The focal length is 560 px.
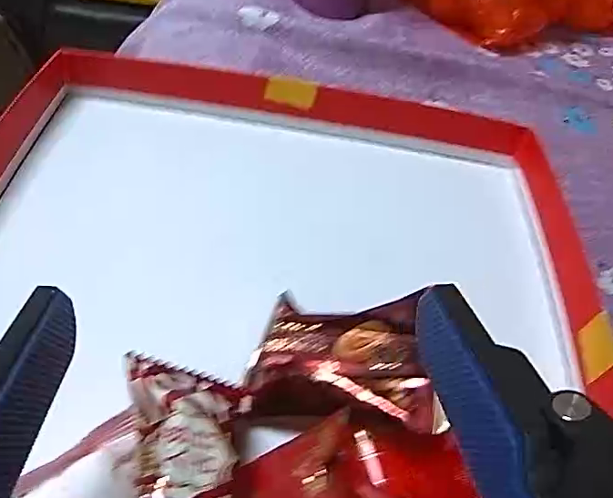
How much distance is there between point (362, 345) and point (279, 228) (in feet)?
0.305

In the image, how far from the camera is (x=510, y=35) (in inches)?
15.67

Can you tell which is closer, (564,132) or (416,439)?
(416,439)

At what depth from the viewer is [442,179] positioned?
0.937 ft

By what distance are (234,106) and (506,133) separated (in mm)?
148

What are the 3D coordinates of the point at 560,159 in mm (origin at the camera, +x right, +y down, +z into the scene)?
(161, -50, 327)

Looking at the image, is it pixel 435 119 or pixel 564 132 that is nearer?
pixel 435 119

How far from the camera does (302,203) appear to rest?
0.847 ft

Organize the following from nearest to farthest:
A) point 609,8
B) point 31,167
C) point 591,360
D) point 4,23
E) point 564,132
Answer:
point 591,360, point 31,167, point 564,132, point 609,8, point 4,23

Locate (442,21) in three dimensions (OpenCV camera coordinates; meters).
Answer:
(0.114, -0.180, 0.421)

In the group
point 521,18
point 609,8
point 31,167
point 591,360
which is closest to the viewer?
point 591,360

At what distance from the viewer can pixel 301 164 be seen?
0.275 m

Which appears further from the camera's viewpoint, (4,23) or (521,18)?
(4,23)

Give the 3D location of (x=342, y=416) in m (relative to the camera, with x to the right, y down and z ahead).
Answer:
(0.011, 0.049, 0.158)

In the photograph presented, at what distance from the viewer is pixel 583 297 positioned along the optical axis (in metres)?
0.219

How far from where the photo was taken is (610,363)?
0.192 metres

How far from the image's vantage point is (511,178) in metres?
0.293

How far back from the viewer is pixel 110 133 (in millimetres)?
266

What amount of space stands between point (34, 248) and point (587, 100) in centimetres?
37.2

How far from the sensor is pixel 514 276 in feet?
0.817

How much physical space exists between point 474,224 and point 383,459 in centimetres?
14.8

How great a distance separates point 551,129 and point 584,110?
4.8 centimetres

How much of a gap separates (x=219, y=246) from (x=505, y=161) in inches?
6.55
